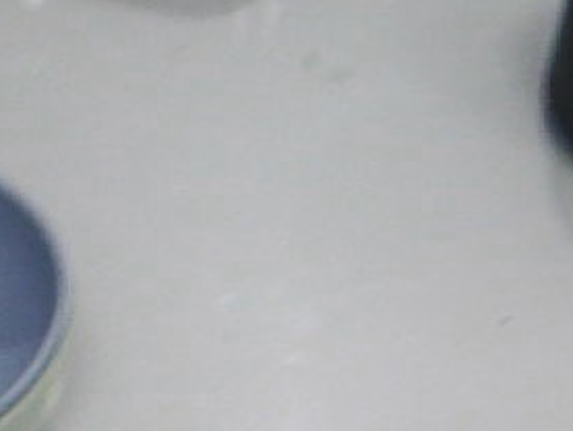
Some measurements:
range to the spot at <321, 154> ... 53.0 centimetres
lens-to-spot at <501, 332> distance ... 44.1 centimetres
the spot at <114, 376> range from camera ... 42.1 centimetres
